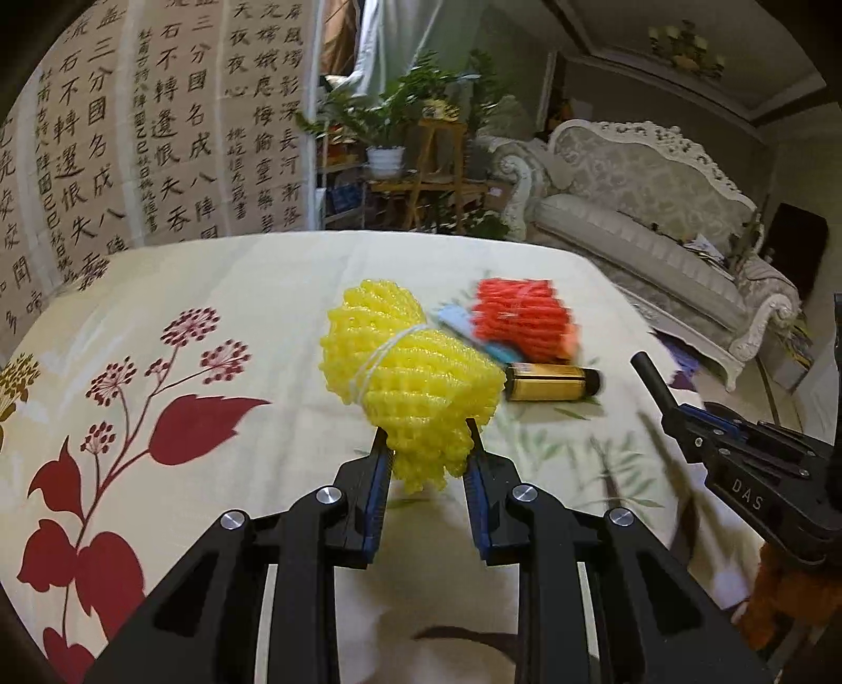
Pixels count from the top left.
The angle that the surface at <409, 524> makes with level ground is 0°.
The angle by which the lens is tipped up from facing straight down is 50°.
